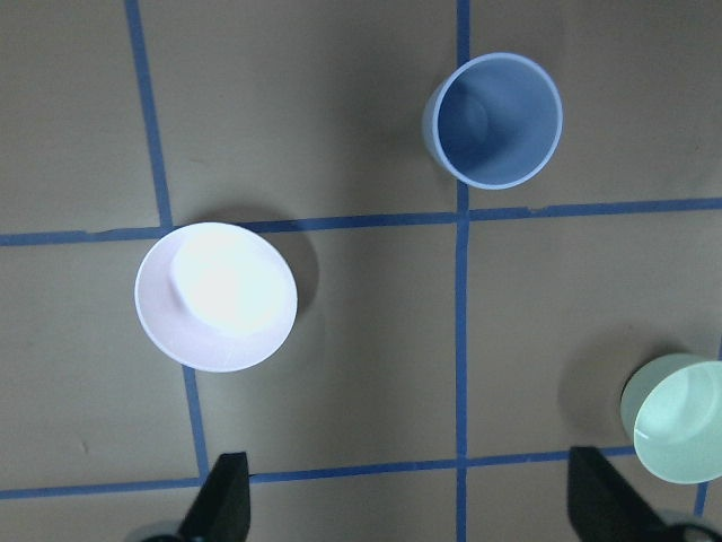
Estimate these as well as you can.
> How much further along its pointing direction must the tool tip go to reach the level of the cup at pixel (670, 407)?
0.324 metres from the fingertips.
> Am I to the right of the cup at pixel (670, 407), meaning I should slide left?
no
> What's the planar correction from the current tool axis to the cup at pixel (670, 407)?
Move 0.274 metres right and 0.106 metres down.
